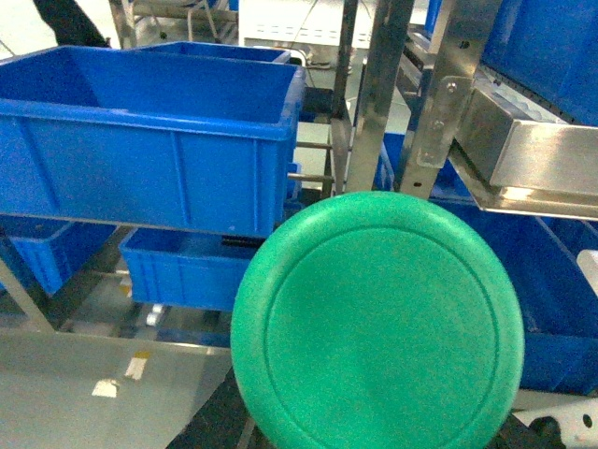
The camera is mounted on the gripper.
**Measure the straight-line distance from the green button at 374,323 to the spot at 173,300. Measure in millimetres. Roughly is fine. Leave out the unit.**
947

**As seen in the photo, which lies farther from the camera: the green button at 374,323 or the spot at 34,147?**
spot at 34,147

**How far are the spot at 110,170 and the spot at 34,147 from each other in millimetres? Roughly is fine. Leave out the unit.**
94

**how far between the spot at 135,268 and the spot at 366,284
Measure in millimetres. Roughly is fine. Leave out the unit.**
922

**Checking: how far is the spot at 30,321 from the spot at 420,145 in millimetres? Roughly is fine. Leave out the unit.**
949

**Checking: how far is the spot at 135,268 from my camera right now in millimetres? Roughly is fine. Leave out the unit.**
885

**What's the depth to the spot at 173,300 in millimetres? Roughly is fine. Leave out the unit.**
934

